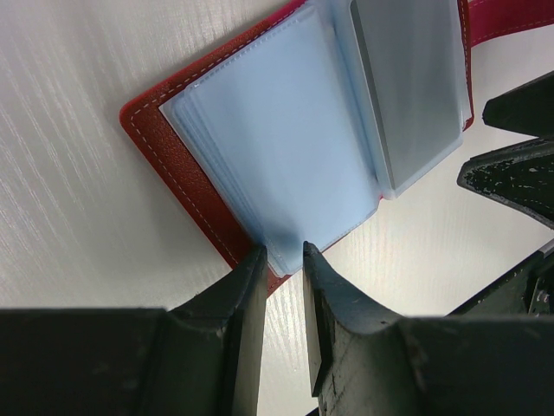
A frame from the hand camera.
### depth of the spot at <67, 36>
Give it in m.
~0.091 metres

### So how far away from us is the spot at <538, 122> in this picture, in m?
~0.162 metres

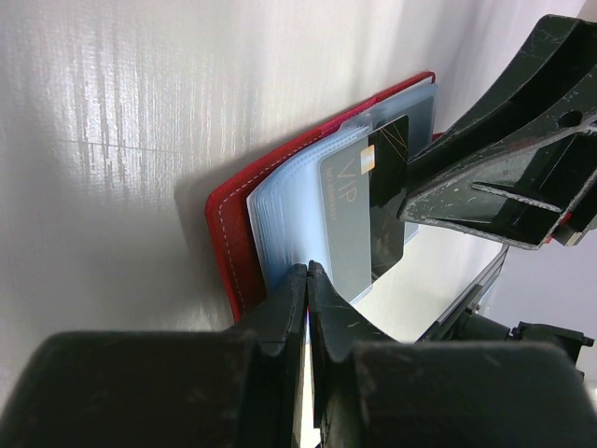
### depth of the spot at <264, 141>
Give it in m.
~0.121 metres

### So how far away from us is the spot at <99, 173> in this picture, in m?
~0.084 metres

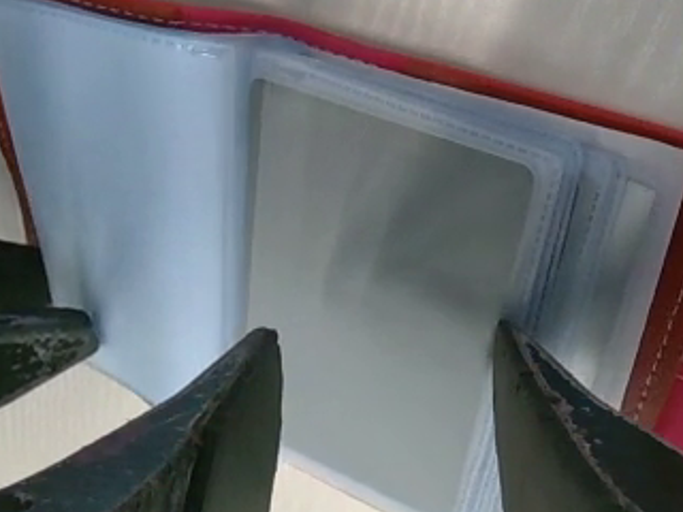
### depth of the spot at <466, 483>
Give it in m.
~0.172 metres

### So how far away from us is the spot at <11, 444> in this picture, in m?
~0.287 metres

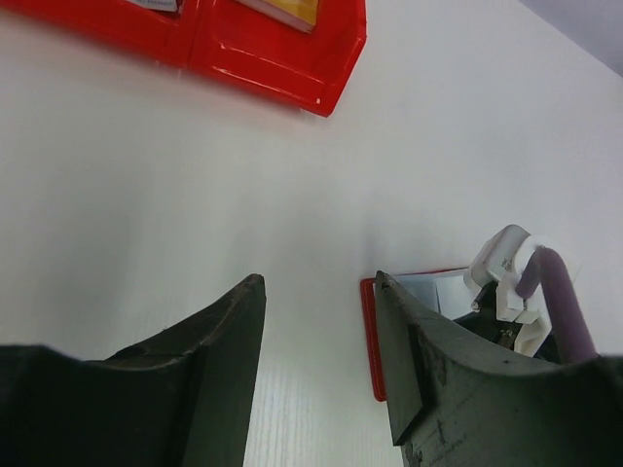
### depth of the spot at <412, 98>
Give it in m.
~0.416 metres

### So how far away from us is the spot at <280, 235> in this picture, in m?
~0.305 metres

